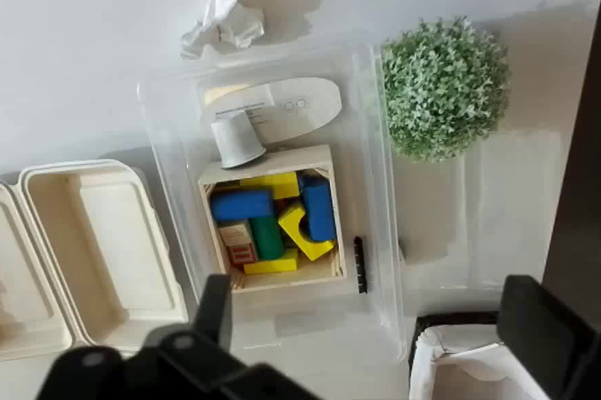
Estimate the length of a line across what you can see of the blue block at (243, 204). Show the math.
Physical size ≈ 6.4 cm
Edge pixels: (211, 207), (273, 202)
Size in pixels = √((273 − 211)² + (207 − 202)²) = 62 px
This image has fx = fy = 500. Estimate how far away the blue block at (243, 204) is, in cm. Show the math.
Depth = focal length × physical size / size in pixels = 500 × 6.4 / 62 = 51.6 cm
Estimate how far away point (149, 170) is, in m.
0.557
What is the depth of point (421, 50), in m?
0.412
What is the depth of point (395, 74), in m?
0.424
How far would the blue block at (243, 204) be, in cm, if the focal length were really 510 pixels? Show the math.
Depth = focal length × physical size / size in pixels = 510 × 6.4 / 62 = 52.6 cm
